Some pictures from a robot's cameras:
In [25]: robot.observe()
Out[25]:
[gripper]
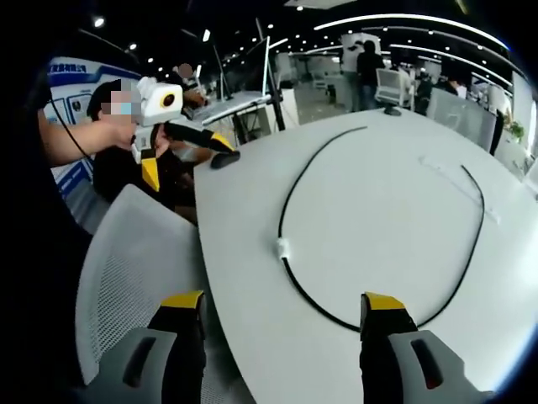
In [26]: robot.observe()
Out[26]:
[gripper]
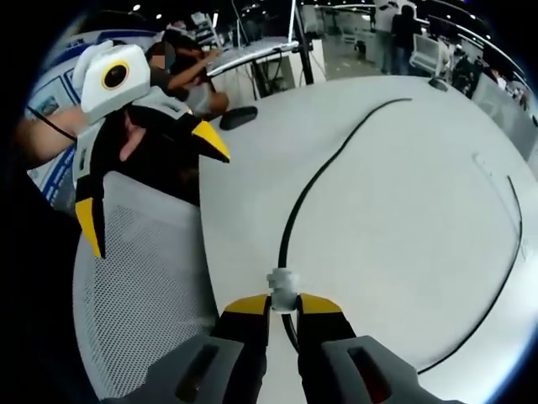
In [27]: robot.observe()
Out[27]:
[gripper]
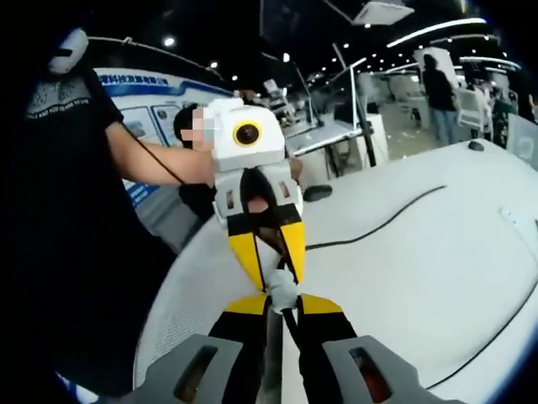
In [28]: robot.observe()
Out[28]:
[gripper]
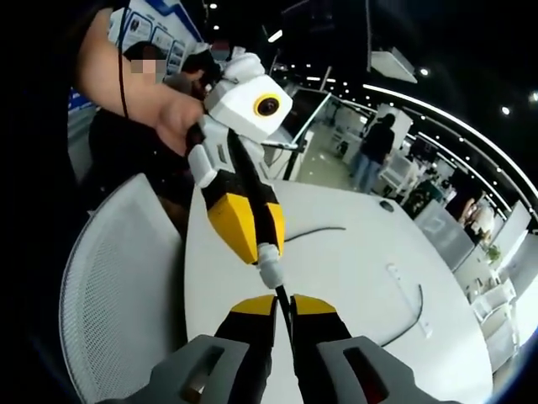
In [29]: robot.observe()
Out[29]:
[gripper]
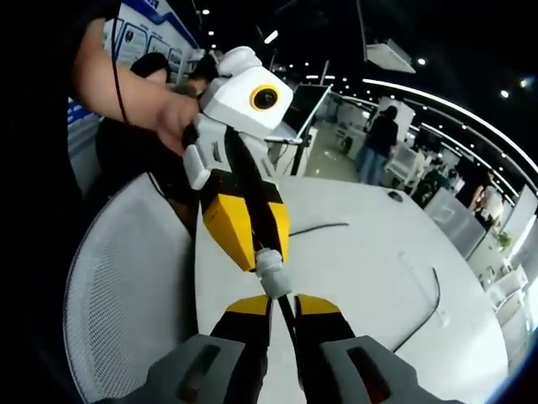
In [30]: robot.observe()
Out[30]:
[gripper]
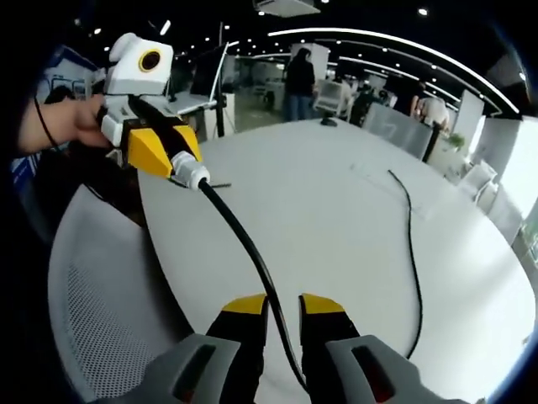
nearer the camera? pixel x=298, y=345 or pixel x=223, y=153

It's pixel x=298, y=345.

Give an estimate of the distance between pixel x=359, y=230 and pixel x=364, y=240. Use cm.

3 cm

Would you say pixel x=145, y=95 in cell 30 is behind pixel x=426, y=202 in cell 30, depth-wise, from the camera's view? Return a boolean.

false

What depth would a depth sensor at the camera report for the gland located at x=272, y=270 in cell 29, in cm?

Depth: 11 cm.

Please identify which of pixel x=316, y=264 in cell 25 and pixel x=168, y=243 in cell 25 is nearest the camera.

That would be pixel x=316, y=264 in cell 25.

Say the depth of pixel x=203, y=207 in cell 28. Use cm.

Approximately 45 cm.

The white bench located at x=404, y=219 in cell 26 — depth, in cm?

The depth is 20 cm.

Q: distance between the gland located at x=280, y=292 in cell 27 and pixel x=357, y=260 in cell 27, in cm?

roughly 26 cm

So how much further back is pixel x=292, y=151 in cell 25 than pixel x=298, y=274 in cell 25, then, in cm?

Roughly 27 cm farther from the camera.

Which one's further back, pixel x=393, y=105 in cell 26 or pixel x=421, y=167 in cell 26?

Pixel x=393, y=105 in cell 26 is farther.

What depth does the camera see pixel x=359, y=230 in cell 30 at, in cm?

Roughly 35 cm.

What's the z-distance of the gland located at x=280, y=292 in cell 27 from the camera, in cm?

The depth is 11 cm.

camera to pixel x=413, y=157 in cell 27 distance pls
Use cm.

Around 54 cm.

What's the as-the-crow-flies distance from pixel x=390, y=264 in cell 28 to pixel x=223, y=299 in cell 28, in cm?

Roughly 54 cm.

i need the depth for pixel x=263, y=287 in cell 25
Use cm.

23 cm from the camera.

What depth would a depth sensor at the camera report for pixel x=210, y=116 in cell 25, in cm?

Somewhere near 54 cm.

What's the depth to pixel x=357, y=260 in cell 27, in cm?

I'd estimate 31 cm.

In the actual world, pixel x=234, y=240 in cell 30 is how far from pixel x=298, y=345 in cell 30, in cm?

I'd say 21 cm.

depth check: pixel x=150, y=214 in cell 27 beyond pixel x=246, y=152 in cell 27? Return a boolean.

true

